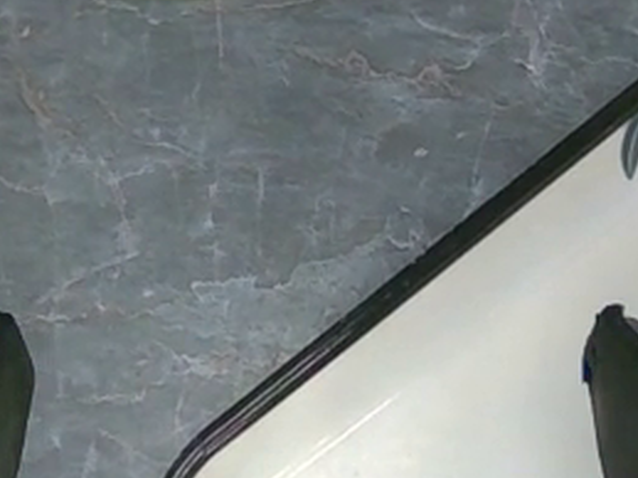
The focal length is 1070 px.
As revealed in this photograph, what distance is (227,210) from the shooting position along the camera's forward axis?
0.313m

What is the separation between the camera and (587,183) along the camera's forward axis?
281 mm

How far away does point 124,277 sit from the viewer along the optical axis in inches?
12.62

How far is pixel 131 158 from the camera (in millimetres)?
325

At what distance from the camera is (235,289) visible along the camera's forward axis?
1.014ft

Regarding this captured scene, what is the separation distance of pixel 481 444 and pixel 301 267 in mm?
70

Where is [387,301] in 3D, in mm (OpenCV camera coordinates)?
(18, 17, 284)

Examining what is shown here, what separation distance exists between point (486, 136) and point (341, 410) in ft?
0.279

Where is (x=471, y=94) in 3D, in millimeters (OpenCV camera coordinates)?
(43, -40, 297)

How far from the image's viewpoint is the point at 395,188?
29.9 cm

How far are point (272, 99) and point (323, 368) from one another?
80 millimetres

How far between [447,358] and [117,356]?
100mm

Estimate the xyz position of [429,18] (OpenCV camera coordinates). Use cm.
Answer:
(3.2, -6.3, 30.3)

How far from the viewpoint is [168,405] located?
310 mm

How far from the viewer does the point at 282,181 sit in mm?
310

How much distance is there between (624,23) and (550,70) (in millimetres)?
23

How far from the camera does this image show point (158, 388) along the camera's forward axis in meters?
0.312
